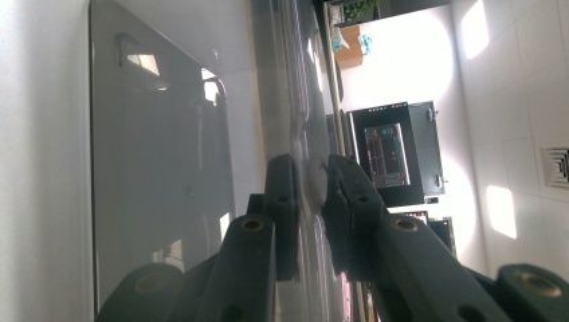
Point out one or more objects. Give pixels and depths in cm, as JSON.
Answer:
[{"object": "box lid", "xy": [161, 153], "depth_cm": 19.4}]

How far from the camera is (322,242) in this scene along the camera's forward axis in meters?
0.090

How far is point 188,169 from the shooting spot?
0.727 ft

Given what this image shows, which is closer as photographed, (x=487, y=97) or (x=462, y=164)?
(x=487, y=97)

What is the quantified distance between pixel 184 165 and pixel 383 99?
3896 millimetres

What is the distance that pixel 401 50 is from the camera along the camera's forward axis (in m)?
3.710

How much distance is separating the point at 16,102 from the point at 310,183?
11.9 cm

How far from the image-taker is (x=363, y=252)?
0.077 meters

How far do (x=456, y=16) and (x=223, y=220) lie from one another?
14.427ft

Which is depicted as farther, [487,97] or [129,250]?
[487,97]

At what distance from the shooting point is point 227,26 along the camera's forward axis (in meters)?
0.336

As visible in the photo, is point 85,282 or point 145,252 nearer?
point 85,282

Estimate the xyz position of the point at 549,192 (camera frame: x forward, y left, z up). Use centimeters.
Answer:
(255.8, -234.7, -28.4)

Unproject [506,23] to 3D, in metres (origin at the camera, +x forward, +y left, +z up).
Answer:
(2.784, -2.142, 1.318)

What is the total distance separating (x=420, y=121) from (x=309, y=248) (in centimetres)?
402.6

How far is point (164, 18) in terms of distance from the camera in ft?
0.713

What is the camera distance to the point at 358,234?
7.5 centimetres

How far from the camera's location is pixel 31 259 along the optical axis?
0.112m
